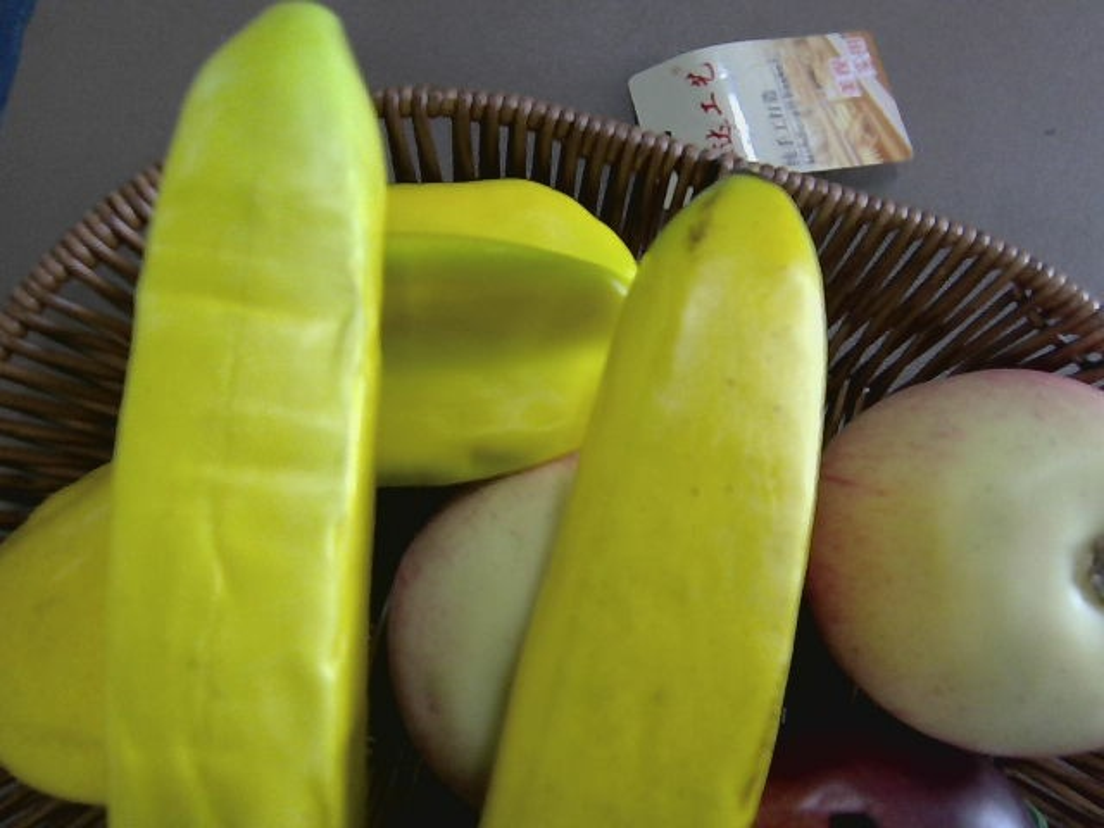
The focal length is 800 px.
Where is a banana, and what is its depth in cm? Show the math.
Position in the image: (646, 697)
Edges: (571, 491), (806, 546)
Size in the image = √((806 - 571)² + (546 - 491)²) = 241 px
Real size ≈ 3.0 cm
Distance = focal length × real size / size in the image = 800 × 3.0 / 241 = 10.0 cm
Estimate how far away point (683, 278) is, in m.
0.101
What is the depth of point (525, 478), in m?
0.154
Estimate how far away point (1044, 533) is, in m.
0.142
